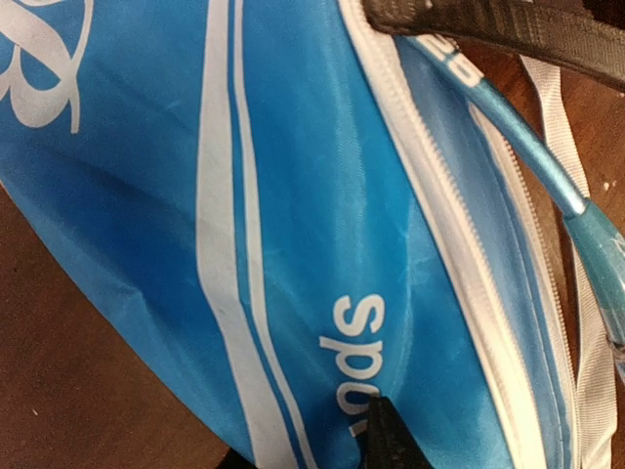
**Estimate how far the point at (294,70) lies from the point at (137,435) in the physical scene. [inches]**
5.6 in

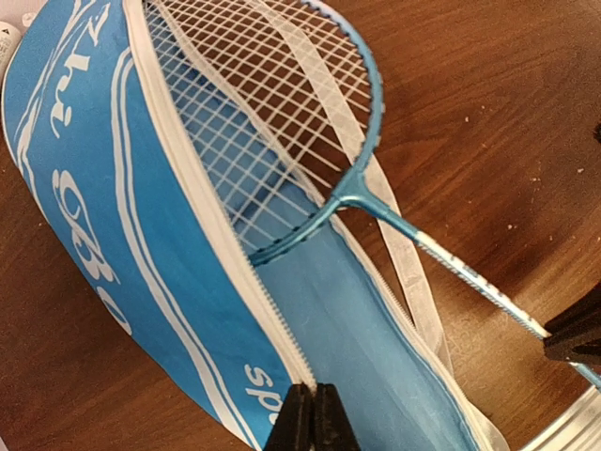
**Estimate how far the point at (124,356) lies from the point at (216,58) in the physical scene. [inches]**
10.1 in

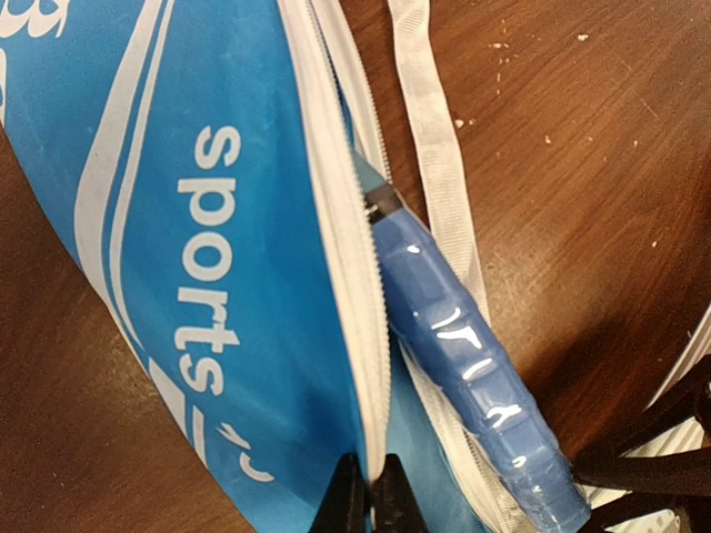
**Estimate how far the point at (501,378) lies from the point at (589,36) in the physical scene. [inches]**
7.4 in

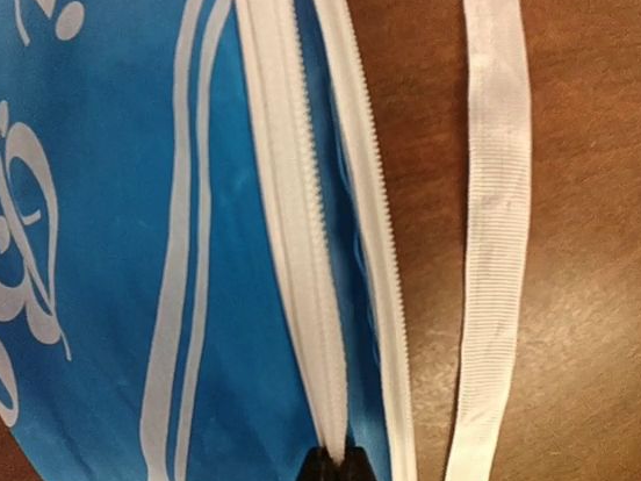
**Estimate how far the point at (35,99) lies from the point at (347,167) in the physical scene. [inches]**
4.8 in

